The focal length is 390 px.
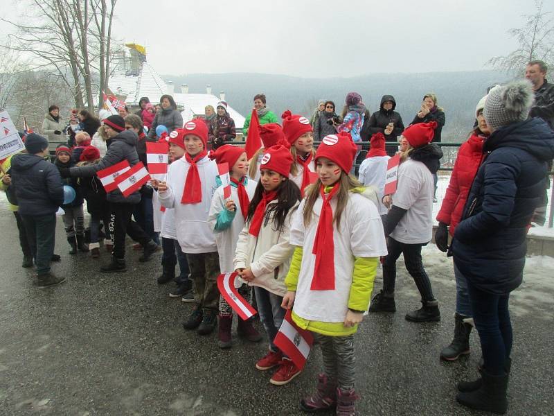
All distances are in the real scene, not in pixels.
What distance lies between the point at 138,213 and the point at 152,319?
2.67m

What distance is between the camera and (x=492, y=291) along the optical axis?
7.90ft

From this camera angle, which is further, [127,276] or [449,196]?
[127,276]

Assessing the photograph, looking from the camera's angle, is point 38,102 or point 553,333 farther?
point 38,102

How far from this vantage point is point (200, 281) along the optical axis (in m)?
3.89

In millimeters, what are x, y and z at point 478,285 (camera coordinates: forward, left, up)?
(2453, -1264, -485)

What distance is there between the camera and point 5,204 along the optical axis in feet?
33.2

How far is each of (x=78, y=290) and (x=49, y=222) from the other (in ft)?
3.12

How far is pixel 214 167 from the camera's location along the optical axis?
12.7ft

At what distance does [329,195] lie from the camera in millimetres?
2385

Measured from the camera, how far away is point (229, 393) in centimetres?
285

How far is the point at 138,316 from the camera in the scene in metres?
4.13

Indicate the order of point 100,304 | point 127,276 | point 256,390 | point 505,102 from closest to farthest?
point 505,102 → point 256,390 → point 100,304 → point 127,276

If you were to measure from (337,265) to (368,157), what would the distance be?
3227 millimetres

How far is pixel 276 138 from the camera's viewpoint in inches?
161

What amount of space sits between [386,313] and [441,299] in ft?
2.48

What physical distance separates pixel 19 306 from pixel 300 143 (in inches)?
144

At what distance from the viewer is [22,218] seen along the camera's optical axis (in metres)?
4.99

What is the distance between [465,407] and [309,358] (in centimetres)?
118

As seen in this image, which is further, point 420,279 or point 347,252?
point 420,279

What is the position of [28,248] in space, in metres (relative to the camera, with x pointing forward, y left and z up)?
(5.67, 3.61, -0.59)

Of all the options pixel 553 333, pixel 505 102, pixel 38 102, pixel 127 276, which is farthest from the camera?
pixel 38 102

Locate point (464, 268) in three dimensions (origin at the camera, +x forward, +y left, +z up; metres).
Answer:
(2.53, -1.21, -0.39)
